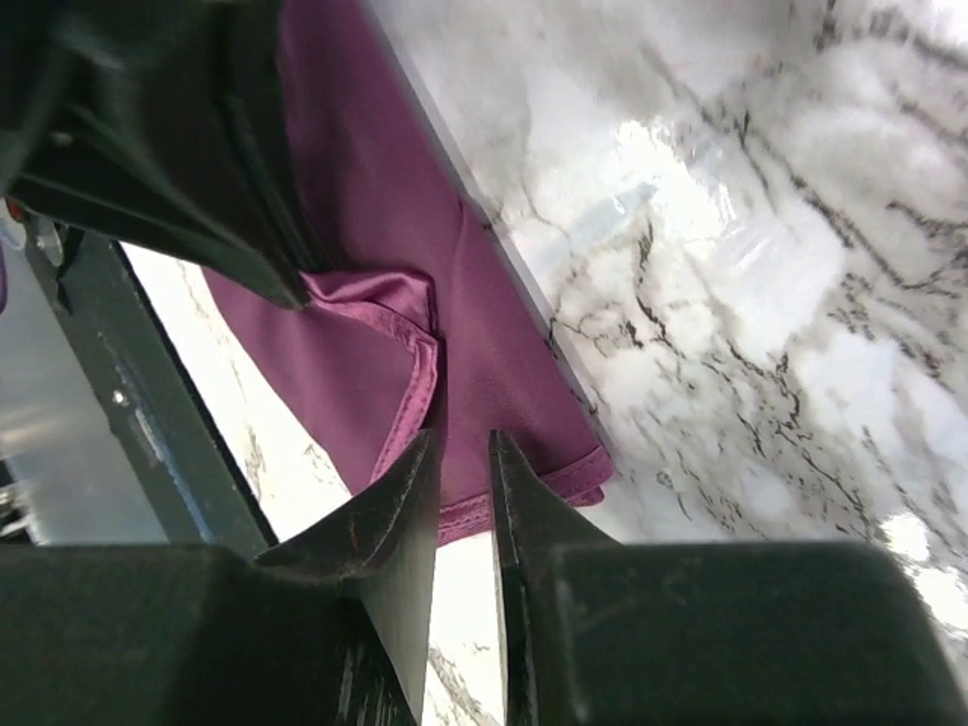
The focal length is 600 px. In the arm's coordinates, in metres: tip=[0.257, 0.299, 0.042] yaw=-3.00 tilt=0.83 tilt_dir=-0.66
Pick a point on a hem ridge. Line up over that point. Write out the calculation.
Hem ridge: pixel (422, 377)
Spot straight below the gripper: (501, 424)
Gap right in the picture ≈ -0.028 m
Gap up in the picture ≈ 0.008 m
Picture right, in the arm's axes = (cos(yaw), sin(yaw)) = (cos(-3.00), sin(-3.00)) = (-0.990, -0.141)
Picture up, in the arm's axes = (-sin(yaw), cos(yaw)) = (0.141, -0.990)
Move = gap right × picture right + gap up × picture up = -0.028 × (-0.990, -0.141) + 0.008 × (0.141, -0.990) = (0.029, -0.004) m
Target = tip + move = (0.257, 0.299) + (0.029, -0.004) = (0.286, 0.295) m
Distance to move = √(0.029² + (-0.004)²) = 0.029 m
Lined up already (within 0.02 m)? 0.029 ≥ 0.02, so no
